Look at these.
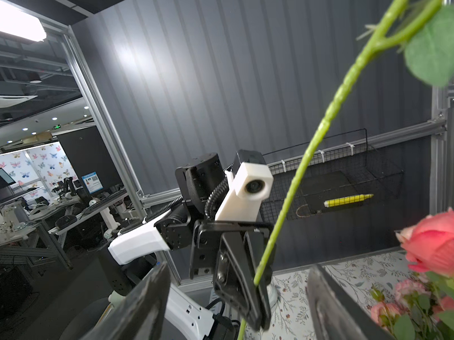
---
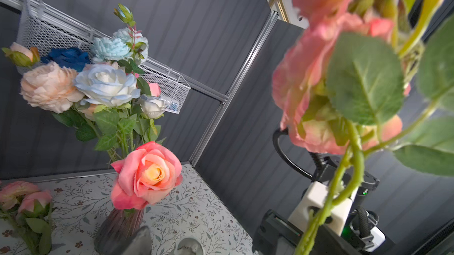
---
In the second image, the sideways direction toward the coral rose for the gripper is left.
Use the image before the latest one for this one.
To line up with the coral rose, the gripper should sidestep right.
